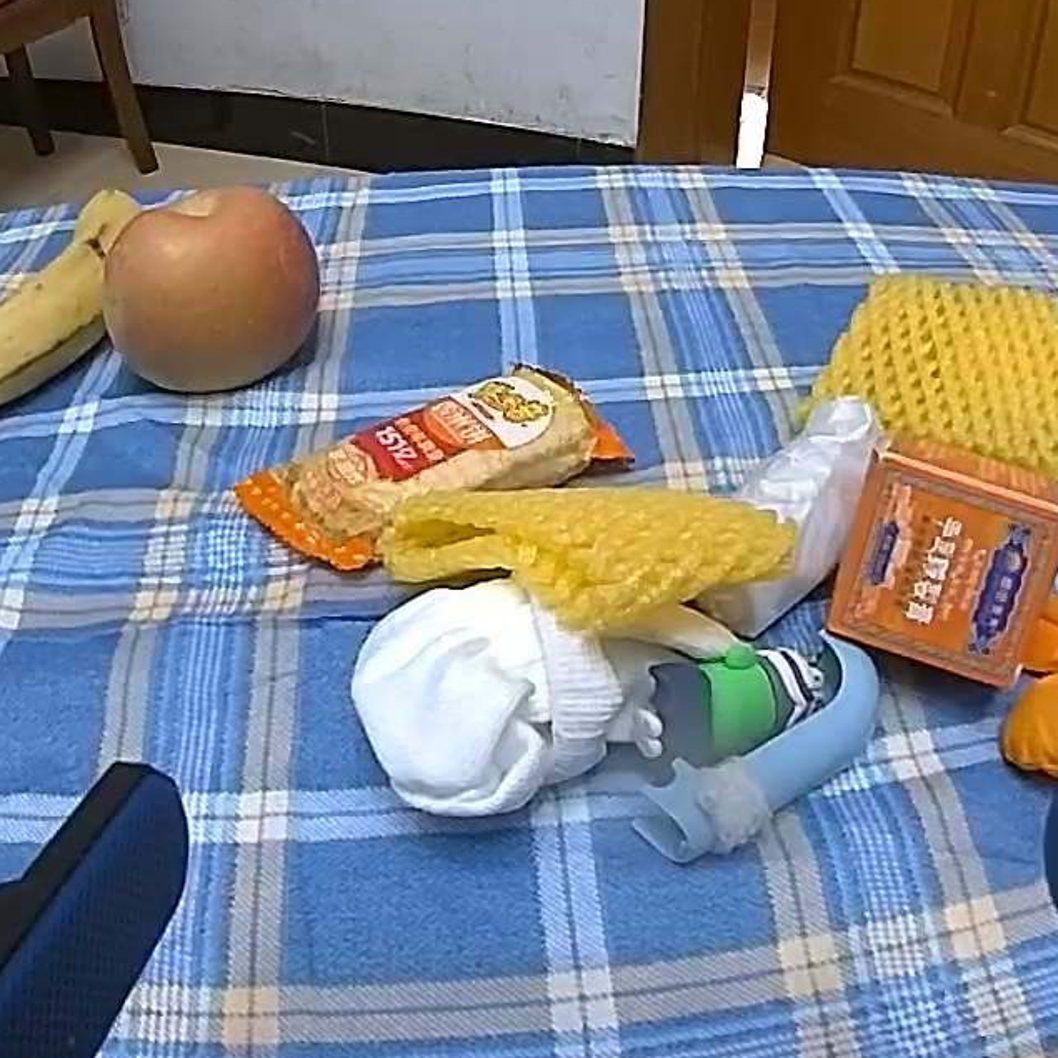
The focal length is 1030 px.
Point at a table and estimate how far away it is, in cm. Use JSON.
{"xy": [470, 1045], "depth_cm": 17.4}
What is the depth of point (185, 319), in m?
0.288
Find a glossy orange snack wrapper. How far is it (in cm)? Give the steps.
Pixel: (437, 462)
Edge pixels: (274, 534), (587, 406)
Size in the image = √((587 - 274)² + (534 - 406)²) = 338 px
True size ≈ 9.5 cm
Depth = focal length × true size / size in the image = 1030 × 9.5 / 338 = 28.9 cm
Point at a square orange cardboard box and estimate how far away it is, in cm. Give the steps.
Pixel: (948, 562)
Edge pixels: (920, 664), (982, 463)
Size in the image = √((982 - 920)² + (664 - 463)²) = 210 px
True size ≈ 4.8 cm
Depth = focal length × true size / size in the image = 1030 × 4.8 / 210 = 23.5 cm
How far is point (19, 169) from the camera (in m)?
1.741
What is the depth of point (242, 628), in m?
0.244
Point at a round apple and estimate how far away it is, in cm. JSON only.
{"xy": [212, 292], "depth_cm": 28.8}
